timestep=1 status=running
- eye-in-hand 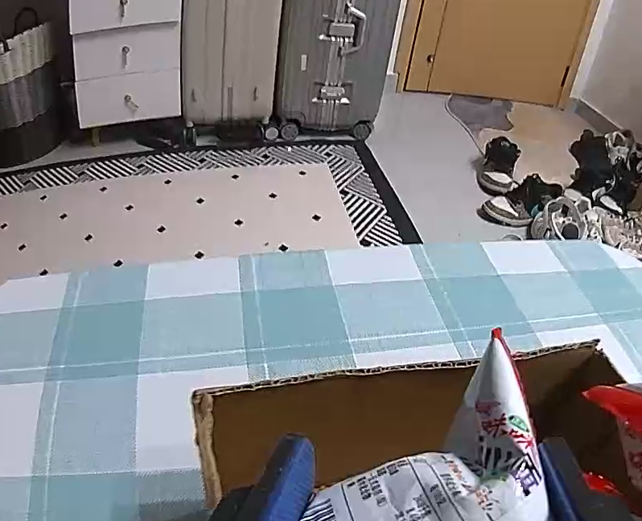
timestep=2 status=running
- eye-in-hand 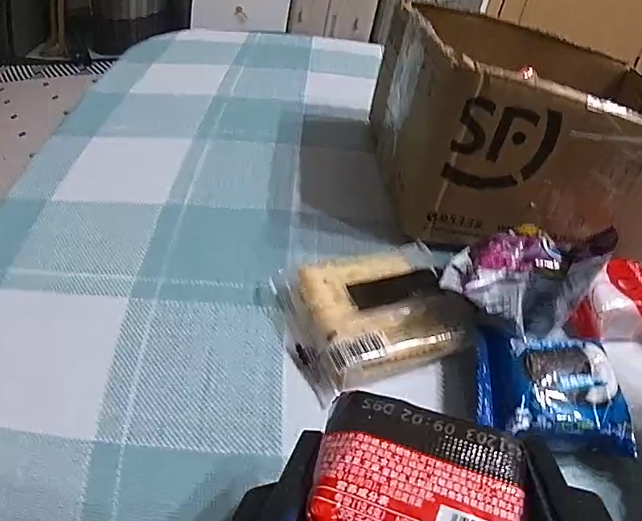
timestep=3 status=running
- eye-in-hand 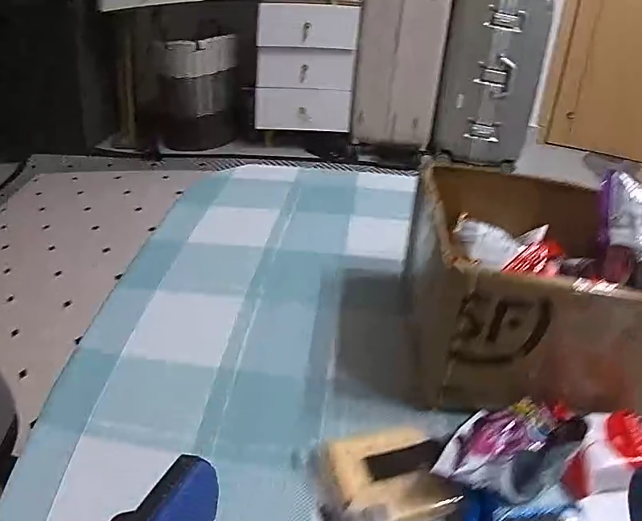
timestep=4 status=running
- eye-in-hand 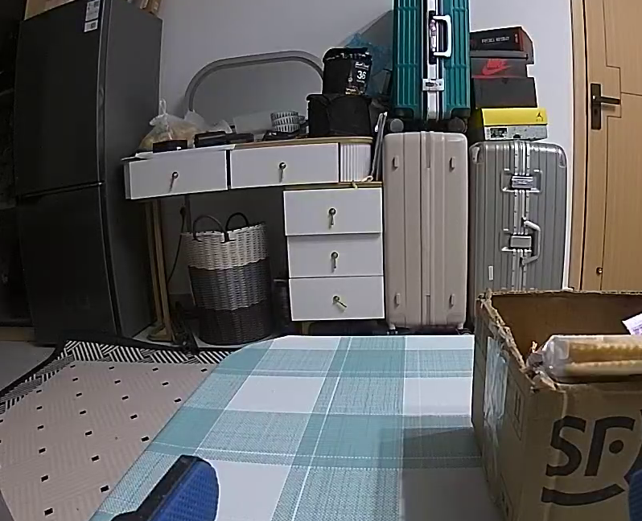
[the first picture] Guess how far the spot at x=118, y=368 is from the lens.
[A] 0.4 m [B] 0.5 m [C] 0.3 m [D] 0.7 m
A

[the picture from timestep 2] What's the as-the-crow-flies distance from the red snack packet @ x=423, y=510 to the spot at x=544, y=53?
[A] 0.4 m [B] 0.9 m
A

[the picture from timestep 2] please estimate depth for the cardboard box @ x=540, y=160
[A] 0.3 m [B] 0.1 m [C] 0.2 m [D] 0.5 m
A

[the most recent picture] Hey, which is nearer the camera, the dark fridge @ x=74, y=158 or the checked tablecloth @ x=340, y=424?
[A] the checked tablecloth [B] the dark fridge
A

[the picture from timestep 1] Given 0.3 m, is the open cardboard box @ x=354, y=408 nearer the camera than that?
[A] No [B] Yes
B

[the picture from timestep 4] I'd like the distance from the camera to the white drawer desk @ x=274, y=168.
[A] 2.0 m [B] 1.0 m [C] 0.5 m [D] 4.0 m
A

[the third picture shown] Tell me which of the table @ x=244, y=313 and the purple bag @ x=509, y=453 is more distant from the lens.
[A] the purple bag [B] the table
B

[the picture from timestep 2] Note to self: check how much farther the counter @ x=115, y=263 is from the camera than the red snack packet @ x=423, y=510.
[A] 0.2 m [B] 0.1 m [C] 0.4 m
A

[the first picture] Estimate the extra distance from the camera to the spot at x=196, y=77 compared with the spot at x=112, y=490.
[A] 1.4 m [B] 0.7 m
A

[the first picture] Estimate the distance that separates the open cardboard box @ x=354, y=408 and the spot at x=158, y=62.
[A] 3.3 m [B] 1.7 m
B

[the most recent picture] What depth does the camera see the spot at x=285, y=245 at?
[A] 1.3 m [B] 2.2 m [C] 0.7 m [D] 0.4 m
B

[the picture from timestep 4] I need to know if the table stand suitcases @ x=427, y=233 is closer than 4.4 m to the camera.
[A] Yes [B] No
A

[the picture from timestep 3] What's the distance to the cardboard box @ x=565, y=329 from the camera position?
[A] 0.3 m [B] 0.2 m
A

